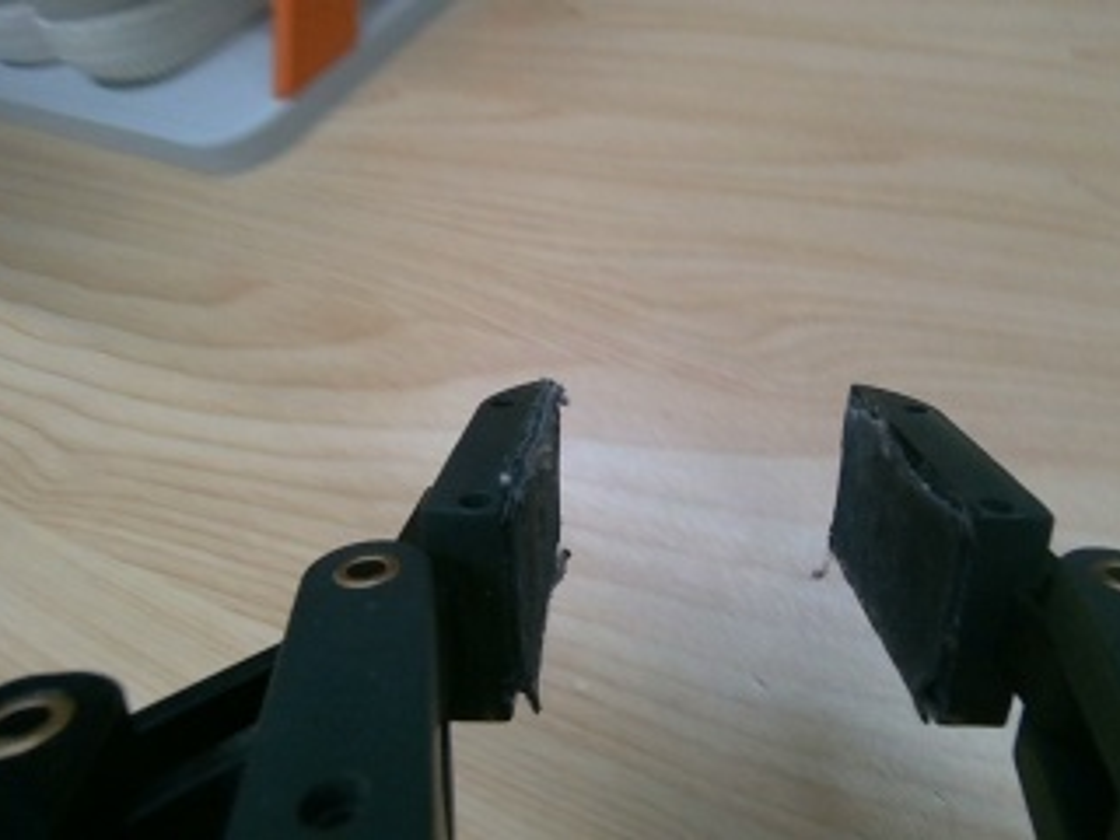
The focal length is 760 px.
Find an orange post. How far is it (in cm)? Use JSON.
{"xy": [313, 43], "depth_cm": 25.5}
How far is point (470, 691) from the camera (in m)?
0.08
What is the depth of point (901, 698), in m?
0.13
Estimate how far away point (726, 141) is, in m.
0.23
